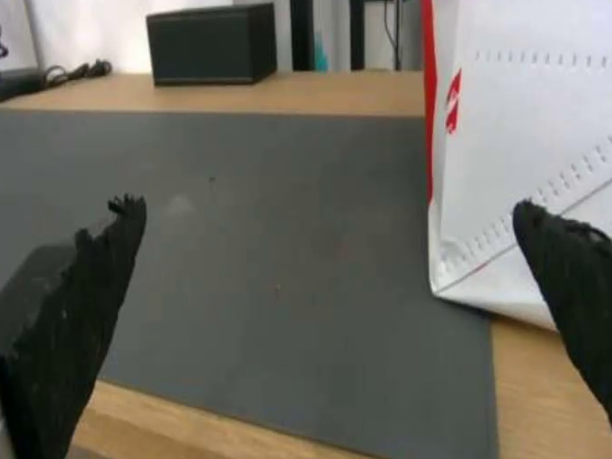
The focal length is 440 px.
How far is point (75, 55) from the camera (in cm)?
102.4
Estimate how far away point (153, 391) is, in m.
0.214
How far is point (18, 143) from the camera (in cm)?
57.7
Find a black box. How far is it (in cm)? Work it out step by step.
Location: (223, 45)
Edge pixels: (150, 51), (275, 42)
Size in the image = √((275 - 150)² + (51 - 42)²) = 125 px
Physical size ≈ 22.9 cm
Distance = focal length · physical size / size in the image = 440 · 22.9 / 125 = 80.6 cm
